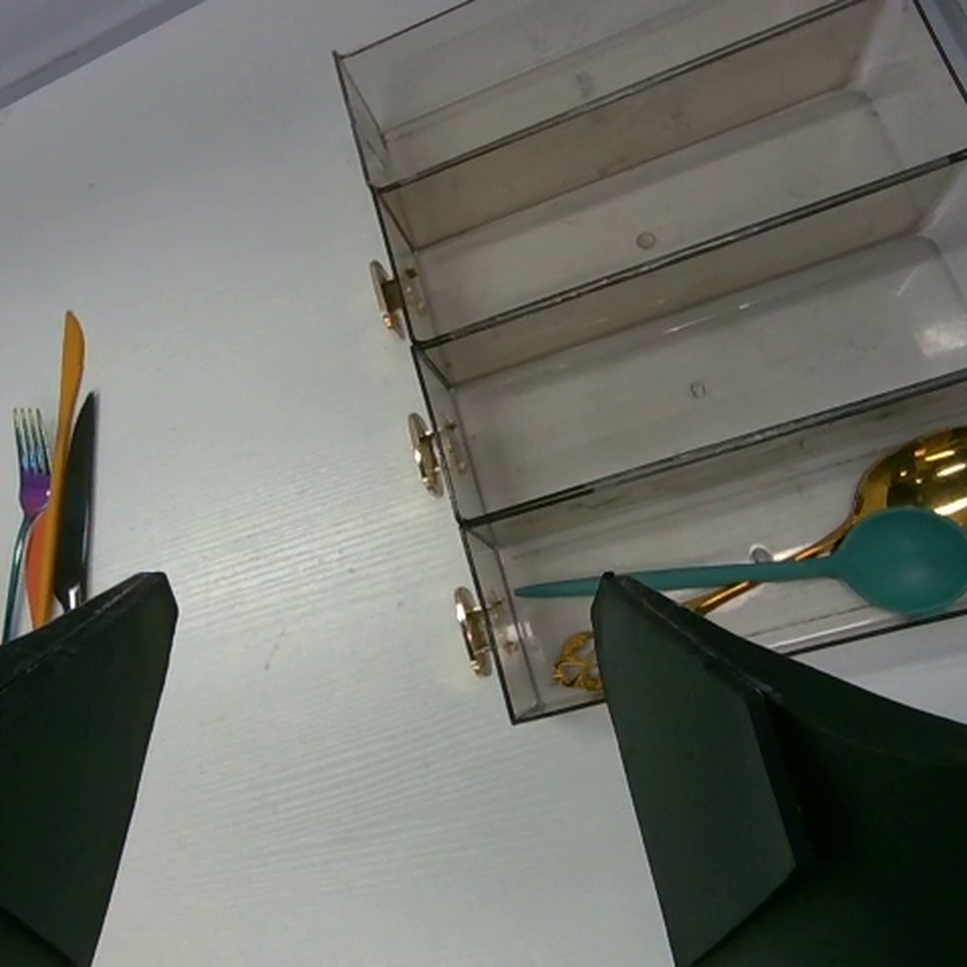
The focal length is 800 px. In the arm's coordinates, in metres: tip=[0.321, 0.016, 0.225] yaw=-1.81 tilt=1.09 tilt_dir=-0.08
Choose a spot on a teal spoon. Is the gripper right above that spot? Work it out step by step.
Teal spoon: pixel (893, 559)
Where the gripper would land: (535, 627)
Error right in the picture ≈ 0.142 m
Error up in the picture ≈ 0.023 m
Picture right, in the arm's axes = (cos(yaw), sin(yaw)) = (cos(-1.81), sin(-1.81)) = (-0.237, -0.972)
Picture up, in the arm's axes = (-sin(yaw), cos(yaw)) = (0.972, -0.237)
Move = error right × picture right + error up × picture up = 0.142 × (-0.237, -0.972) + 0.023 × (0.972, -0.237) = (-0.011, -0.143) m
Target = tip + move = (0.321, 0.016) + (-0.011, -0.143) = (0.310, -0.127) m
Distance to move = √((-0.011)² + (-0.143)²) = 0.143 m
Lined up (within 0.02 m)? 0.143 ≥ 0.02, so no
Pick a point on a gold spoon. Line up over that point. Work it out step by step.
Gold spoon: pixel (949, 472)
Where the gripper would land: (535, 627)
Error right in the picture ≈ 0.159 m
Error up in the picture ≈ 0.052 m
Picture right, in the arm's axes = (cos(yaw), sin(yaw)) = (cos(-1.81), sin(-1.81)) = (-0.237, -0.972)
Picture up, in the arm's axes = (-sin(yaw), cos(yaw)) = (0.972, -0.237)
Move = error right × picture right + error up × picture up = 0.159 × (-0.237, -0.972) + 0.052 × (0.972, -0.237) = (0.013, -0.167) m
Target = tip + move = (0.321, 0.016) + (0.013, -0.167) = (0.334, -0.151) m
Distance to move = √(0.013² + (-0.167)²) = 0.168 m
Already lined up (within 0.02 m)? 0.168 ≥ 0.02, so no
